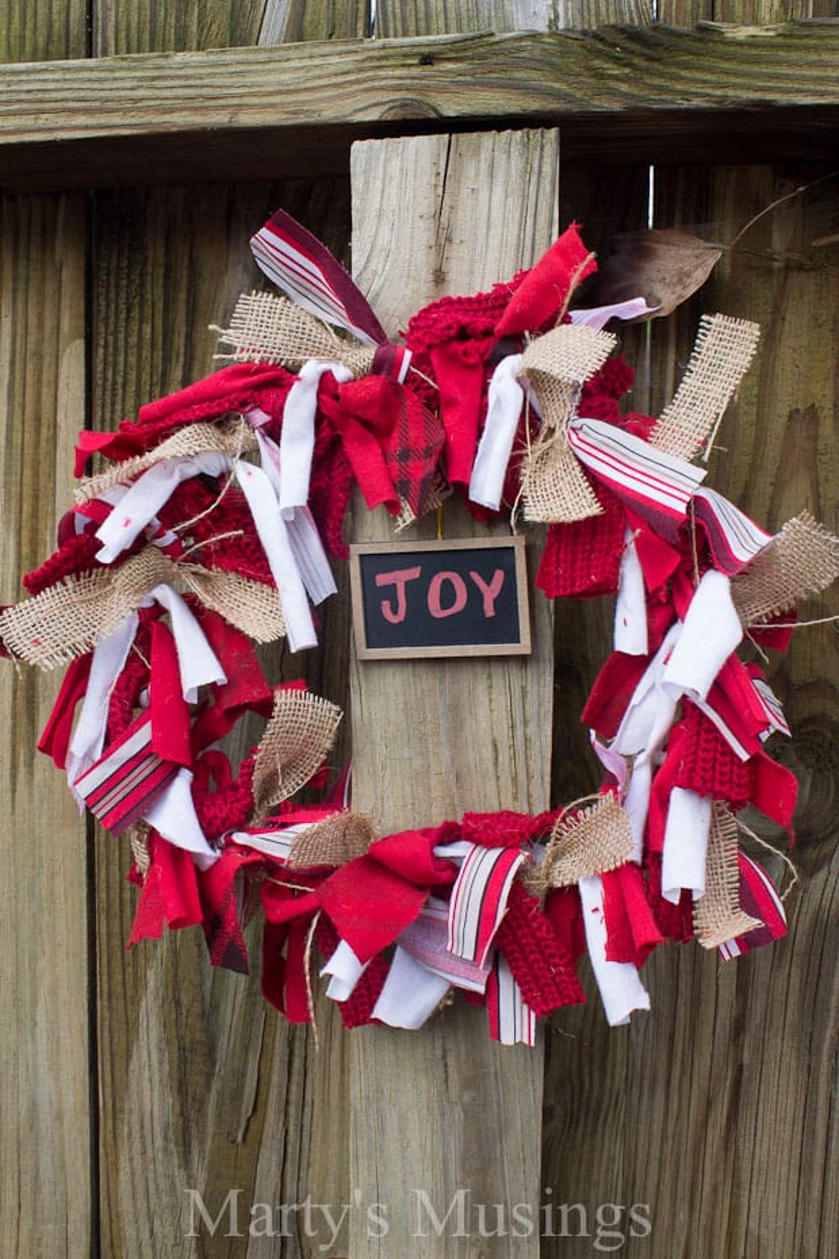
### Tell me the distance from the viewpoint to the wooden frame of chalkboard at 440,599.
about 111 cm

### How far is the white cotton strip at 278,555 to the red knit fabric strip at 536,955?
about 31 cm

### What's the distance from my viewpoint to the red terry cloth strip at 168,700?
about 112 cm

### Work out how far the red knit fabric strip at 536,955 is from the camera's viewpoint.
about 109 cm

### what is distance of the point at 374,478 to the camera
about 109 cm

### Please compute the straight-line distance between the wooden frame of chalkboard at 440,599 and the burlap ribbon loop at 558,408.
about 15 cm

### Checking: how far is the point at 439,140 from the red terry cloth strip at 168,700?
about 42 cm

